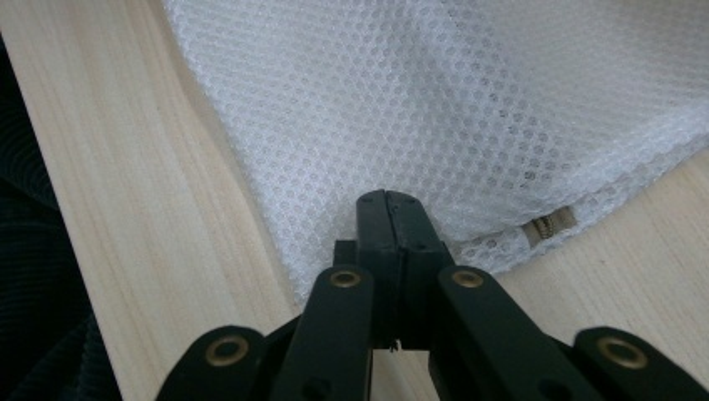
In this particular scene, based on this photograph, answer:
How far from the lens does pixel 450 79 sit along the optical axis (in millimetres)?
120

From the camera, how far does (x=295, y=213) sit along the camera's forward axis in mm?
117

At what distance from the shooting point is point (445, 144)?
118 millimetres

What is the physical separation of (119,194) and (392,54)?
0.106 metres

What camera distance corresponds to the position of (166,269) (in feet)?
0.389

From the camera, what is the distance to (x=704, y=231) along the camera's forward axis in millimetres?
111

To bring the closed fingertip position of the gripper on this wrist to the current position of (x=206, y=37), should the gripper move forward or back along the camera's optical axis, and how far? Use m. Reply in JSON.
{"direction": "forward", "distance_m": 0.021}

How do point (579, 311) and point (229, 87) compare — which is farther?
point (229, 87)

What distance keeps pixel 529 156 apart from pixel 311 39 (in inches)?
3.33

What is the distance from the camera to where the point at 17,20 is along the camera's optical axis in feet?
0.471

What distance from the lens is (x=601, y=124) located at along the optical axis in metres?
0.116

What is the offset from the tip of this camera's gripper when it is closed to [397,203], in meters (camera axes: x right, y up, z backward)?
(0.002, 0.006, 0.021)

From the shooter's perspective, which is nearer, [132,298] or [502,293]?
[502,293]

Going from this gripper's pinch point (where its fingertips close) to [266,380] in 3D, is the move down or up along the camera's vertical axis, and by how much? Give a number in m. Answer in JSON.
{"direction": "down", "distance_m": 0.021}

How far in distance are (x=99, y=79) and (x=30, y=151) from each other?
0.138 ft

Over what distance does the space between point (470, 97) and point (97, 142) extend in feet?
0.431

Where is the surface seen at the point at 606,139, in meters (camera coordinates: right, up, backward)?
(0.080, 0.019, -0.114)

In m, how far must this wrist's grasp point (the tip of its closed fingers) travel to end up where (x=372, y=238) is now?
0.035

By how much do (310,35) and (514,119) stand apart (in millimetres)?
77

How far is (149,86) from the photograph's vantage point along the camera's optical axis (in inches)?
5.27

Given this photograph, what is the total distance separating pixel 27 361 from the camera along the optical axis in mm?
146

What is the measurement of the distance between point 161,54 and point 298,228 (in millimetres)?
87

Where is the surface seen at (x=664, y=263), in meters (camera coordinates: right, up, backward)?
(0.094, -0.019, -0.109)

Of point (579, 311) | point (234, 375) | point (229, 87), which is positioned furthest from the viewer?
point (229, 87)

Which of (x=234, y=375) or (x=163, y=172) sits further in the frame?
(x=163, y=172)

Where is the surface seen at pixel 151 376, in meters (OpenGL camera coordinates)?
(-0.063, -0.055, -0.112)

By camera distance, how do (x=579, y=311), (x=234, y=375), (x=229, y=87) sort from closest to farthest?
(x=234, y=375) < (x=579, y=311) < (x=229, y=87)
